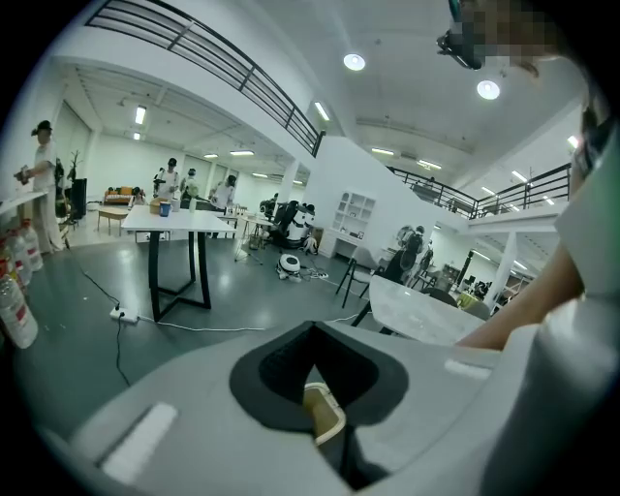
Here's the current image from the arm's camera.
Distance of the spot at column 342, row 149 from the lens? (in metres)
The spot at column 342, row 149 lies at roughly 3.67 m from the camera.
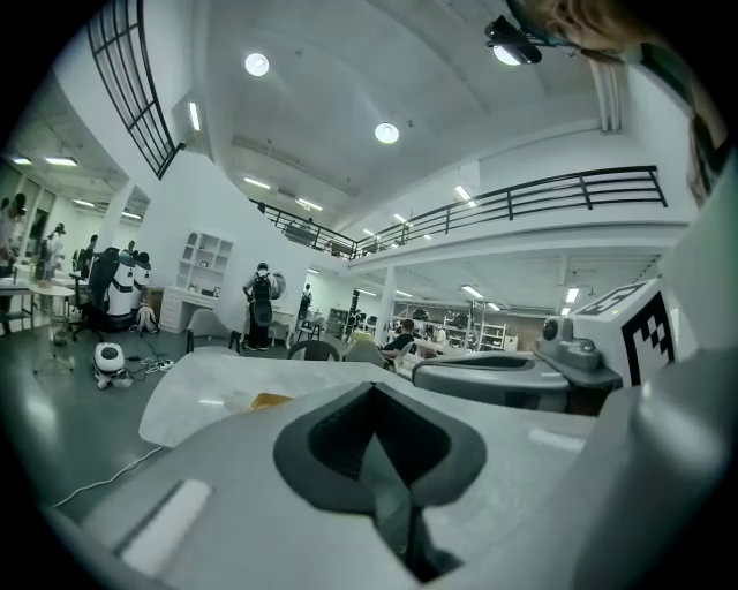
Distance of the spot at column 483, row 235 from the lens? (in metres)
The spot at column 483, row 235 lies at roughly 2.24 m from the camera.
